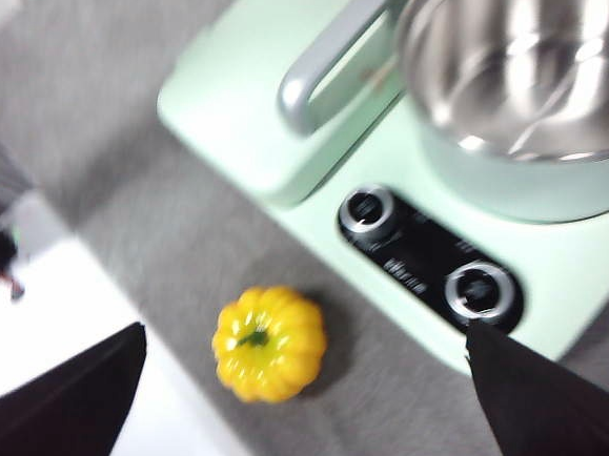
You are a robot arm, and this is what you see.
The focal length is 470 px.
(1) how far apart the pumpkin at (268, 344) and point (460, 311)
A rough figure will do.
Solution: 13 cm
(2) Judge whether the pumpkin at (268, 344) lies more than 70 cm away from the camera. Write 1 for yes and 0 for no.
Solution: 0
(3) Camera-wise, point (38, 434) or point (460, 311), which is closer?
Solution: point (38, 434)
